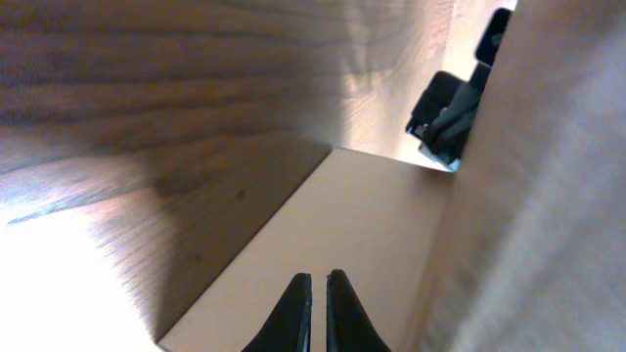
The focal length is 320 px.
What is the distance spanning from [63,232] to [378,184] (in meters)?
0.181

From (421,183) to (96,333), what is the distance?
0.196 meters

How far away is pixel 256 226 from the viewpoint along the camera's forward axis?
0.654 feet

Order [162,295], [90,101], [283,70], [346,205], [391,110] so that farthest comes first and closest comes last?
1. [391,110]
2. [346,205]
3. [283,70]
4. [162,295]
5. [90,101]

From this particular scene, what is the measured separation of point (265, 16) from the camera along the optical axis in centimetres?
15.9

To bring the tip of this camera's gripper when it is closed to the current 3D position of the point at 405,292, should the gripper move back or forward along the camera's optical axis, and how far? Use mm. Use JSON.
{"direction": "forward", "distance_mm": 56}

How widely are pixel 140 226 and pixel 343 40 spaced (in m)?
0.205

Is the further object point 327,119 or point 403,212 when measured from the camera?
point 327,119

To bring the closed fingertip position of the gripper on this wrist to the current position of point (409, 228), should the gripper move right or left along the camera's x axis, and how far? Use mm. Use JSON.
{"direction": "right", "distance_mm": 56}

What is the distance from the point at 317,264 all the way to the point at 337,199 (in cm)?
5.9

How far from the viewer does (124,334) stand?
0.415 feet

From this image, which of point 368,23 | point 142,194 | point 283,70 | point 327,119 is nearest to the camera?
point 142,194

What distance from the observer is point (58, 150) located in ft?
0.294

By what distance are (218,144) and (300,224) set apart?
7.7cm

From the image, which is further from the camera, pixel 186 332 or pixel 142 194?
pixel 186 332

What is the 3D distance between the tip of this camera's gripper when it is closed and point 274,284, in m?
0.073

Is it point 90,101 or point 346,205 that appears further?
point 346,205

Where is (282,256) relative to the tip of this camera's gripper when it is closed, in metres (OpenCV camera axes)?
(-0.018, 0.012, 0.084)

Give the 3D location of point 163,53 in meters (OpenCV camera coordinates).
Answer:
(-0.054, -0.044, 0.113)

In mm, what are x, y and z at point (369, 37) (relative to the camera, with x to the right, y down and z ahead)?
(52, -135, 308)

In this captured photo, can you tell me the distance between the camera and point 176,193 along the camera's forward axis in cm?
13.4

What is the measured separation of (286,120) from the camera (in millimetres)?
203

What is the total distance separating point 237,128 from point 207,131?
0.067 feet

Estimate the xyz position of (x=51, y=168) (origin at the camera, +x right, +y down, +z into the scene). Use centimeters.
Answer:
(-7.5, -0.2, 8.9)

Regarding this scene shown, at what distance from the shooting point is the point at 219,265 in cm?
17.4

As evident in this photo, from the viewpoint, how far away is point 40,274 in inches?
3.67

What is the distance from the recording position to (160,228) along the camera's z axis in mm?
130
